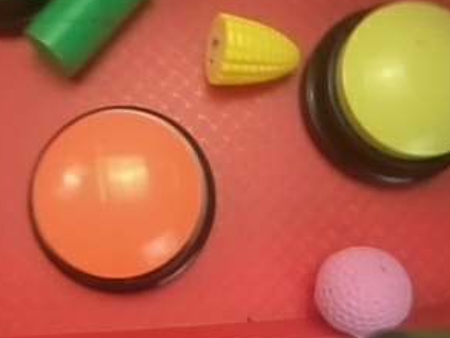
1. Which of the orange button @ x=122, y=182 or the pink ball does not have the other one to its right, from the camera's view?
the pink ball
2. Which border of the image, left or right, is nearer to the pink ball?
right
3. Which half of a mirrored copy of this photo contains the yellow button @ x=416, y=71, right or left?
left
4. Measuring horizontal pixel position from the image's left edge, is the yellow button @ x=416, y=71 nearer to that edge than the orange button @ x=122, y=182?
no
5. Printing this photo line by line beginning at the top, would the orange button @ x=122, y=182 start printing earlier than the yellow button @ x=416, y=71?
no
